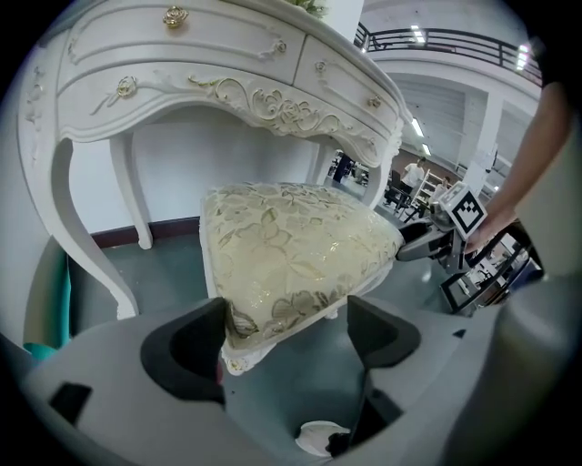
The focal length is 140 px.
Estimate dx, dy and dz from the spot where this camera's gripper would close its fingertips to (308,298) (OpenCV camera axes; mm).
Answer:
(7, -3, -8)

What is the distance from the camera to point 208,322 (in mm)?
65

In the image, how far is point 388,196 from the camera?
251.5cm

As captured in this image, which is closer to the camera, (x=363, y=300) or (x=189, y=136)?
(x=363, y=300)

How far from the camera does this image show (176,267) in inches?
19.33

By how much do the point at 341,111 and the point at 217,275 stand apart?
14.55 inches

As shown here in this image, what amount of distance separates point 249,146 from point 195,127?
0.238 m

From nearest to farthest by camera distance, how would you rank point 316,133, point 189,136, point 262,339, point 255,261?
point 262,339 < point 255,261 < point 316,133 < point 189,136

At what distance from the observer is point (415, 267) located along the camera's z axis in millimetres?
962

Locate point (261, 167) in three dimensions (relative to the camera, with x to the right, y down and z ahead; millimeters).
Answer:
(-140, -332, 639)

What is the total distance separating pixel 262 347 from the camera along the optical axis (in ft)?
0.259

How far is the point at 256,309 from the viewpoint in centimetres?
8.7

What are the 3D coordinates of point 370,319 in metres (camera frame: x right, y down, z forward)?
(0.049, 0.052, 0.068)

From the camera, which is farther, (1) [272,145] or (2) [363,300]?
(1) [272,145]

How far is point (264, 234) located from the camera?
0.123m

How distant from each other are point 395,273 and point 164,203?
144.1 cm

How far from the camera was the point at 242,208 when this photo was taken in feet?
0.458

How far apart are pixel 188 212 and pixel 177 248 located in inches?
7.20

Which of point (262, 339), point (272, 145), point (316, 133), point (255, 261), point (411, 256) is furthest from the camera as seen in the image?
point (272, 145)

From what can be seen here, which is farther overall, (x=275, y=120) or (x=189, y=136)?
(x=189, y=136)

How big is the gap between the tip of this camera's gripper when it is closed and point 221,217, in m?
0.105

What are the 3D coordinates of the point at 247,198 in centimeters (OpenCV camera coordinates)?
(-4.8, -4.0, 15.2)

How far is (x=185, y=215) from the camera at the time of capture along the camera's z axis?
58.7 centimetres

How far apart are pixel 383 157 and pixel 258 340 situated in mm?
551

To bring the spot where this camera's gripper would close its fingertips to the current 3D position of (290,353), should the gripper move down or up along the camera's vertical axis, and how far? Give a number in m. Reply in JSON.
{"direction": "down", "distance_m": 0.329}

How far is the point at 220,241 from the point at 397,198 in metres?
3.425

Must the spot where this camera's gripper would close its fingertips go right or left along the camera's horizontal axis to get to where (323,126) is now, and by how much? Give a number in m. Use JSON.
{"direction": "right", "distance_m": 0.063}
